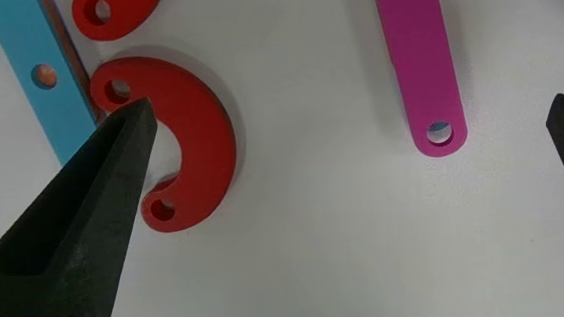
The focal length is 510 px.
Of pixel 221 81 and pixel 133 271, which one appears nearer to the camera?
pixel 221 81

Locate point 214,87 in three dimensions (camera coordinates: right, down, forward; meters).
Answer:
(-0.025, -0.027, 0.192)

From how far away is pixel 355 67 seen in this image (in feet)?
0.600

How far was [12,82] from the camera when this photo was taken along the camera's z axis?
20.1 cm

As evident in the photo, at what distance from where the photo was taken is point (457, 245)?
20.7 cm

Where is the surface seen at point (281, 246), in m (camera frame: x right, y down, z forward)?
(0.000, 0.037, 0.215)

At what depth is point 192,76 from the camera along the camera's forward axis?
0.188 metres

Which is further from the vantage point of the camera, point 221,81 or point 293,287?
point 293,287

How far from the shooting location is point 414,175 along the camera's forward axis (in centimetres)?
19.7

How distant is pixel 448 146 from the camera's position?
0.179m

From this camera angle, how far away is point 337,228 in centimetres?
20.9

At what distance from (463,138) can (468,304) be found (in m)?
0.082

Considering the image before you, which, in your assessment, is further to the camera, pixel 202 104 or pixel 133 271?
pixel 133 271

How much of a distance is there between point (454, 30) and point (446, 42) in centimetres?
1.3

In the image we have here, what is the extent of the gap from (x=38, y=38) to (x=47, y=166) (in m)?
0.058

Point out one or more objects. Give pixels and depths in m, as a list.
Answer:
- blue strip (20, 23): 0.178 m

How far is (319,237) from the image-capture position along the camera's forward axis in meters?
0.212

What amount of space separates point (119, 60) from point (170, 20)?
2.4 centimetres
